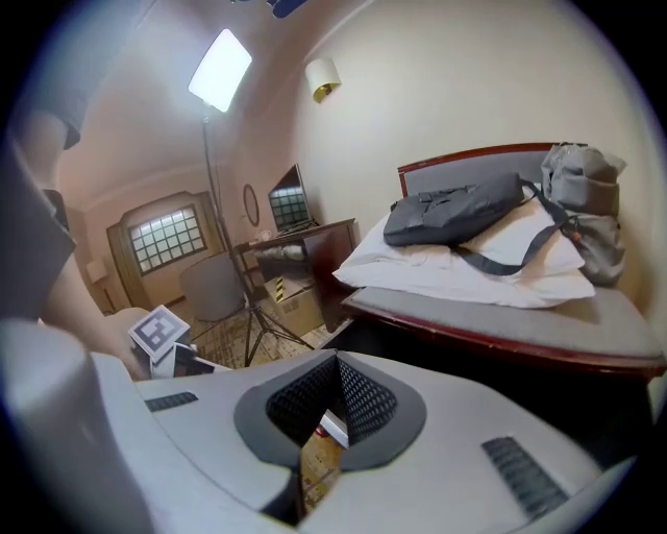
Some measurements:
(1) How far is the spot at pixel (356, 140) away from the grey bag at pixel (454, 210)? No need to be exact.
Solution: About 79 cm.
(2) Checking: how far is the spot at pixel (214, 316) from my camera right now? No need to be exact.
Solution: About 153 cm.
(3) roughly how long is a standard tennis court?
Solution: a standard tennis court is about 23.8 metres long, or 78 feet.
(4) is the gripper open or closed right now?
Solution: the gripper looks open, with a gap between its two dark textured fingers.
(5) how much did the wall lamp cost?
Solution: i can't tell what the wall lamp cost from a photo.
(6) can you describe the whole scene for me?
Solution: it's a fisheye view of a room with cream walls, with the gripper in the foreground. on the right there's a grey padded seat with wooden trim, holding white pillows and some grey bags. further back there's a bright light on a stand, a desk with a screen, a chair and a window with small panes.
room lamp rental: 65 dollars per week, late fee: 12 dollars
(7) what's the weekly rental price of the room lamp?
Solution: it's 65 dollars per week.
